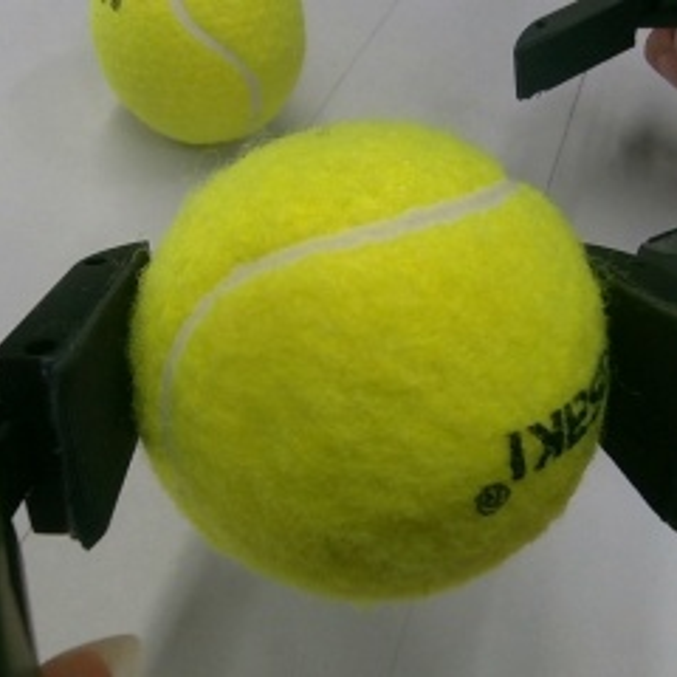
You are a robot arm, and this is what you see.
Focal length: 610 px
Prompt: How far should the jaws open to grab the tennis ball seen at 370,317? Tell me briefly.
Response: About 6.2 cm.

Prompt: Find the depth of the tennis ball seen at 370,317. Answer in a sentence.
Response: I'd estimate 6.7 cm.

